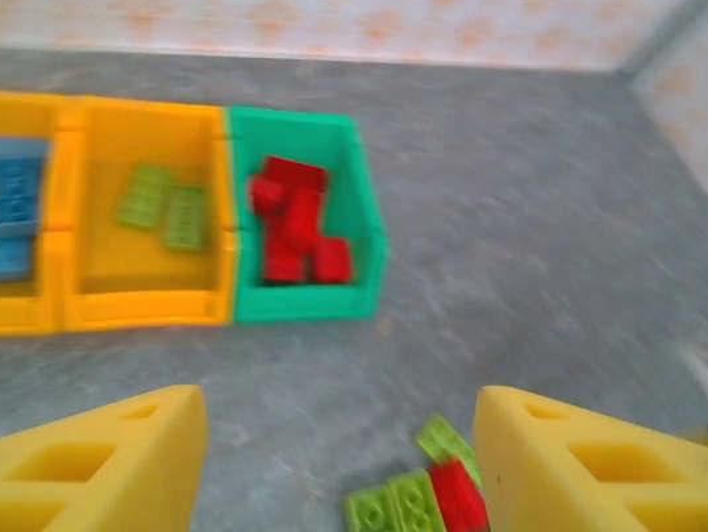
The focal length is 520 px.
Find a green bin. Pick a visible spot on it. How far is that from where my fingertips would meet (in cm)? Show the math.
Where the fingertips would meet: pixel (338, 409), depth ~ 9.4 cm
Green bin: pixel (302, 299), depth ~ 41.9 cm
Ahead = object depth - fingertip depth = 41.9 - 9.4 = 32.5 cm
Right of the fingertips ~ -2.5 cm
Down from the fingertips ~ 3.2 cm
Total distance = sqrt(ahead**2 + right**2 + down**2) = sqrt(32.5**2 + (-2.5)**2 + 3.2**2) = 32.8 cm
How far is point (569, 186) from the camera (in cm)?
65.7
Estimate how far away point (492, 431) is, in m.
0.08
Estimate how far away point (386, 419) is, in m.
0.43
